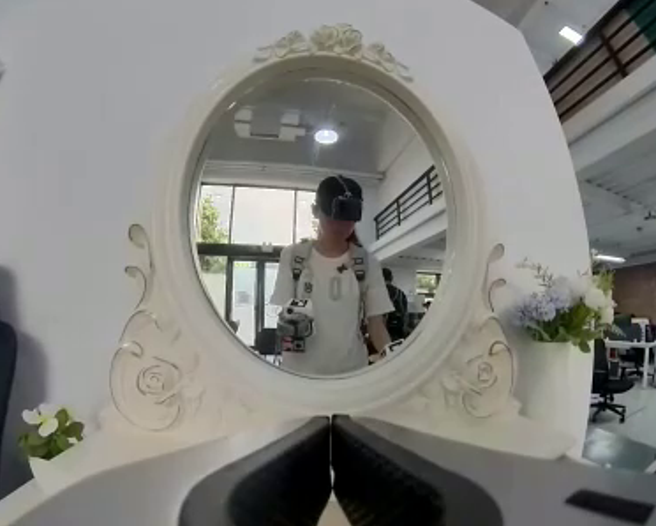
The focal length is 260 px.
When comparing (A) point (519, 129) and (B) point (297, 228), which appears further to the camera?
(A) point (519, 129)

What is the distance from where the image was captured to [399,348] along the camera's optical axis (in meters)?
0.397

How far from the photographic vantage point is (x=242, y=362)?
34.5cm

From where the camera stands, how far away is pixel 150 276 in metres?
0.339

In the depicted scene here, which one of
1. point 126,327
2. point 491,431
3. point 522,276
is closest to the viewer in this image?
point 126,327

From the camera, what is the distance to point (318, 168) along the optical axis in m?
0.452

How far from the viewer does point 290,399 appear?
13.35 inches

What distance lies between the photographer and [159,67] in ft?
1.289

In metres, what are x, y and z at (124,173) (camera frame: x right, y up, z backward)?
(-0.319, 0.147, -0.353)

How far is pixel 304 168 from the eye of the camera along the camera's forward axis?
0.448 metres

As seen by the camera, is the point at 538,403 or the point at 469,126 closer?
the point at 538,403

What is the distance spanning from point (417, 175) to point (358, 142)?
124 mm

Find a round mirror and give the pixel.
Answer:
[321, 237]

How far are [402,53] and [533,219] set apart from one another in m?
0.442

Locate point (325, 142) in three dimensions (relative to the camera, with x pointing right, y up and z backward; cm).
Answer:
(-0.4, 21.8, -46.3)

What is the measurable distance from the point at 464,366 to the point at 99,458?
0.557 metres

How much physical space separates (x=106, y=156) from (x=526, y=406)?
0.882 meters

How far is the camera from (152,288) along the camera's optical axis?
0.338 meters
